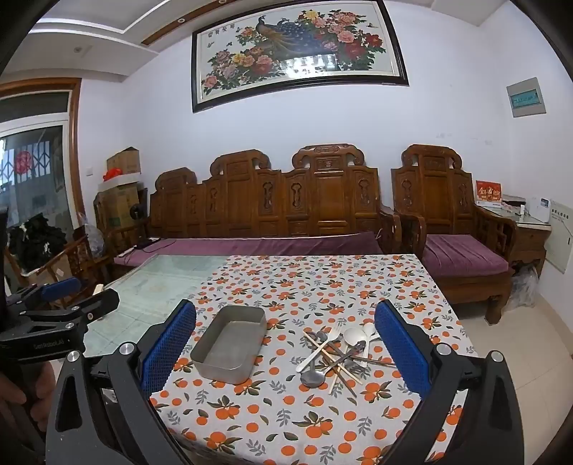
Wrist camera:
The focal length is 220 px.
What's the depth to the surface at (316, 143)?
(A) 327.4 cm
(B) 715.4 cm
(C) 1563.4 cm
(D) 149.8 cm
D
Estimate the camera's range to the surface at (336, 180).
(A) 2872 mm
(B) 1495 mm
B
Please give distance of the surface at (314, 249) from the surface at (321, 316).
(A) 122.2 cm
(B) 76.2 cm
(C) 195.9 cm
B
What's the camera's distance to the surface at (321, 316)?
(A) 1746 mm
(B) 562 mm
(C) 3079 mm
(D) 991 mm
B
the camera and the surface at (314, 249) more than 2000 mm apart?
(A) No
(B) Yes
A
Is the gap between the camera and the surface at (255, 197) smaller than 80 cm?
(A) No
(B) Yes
A
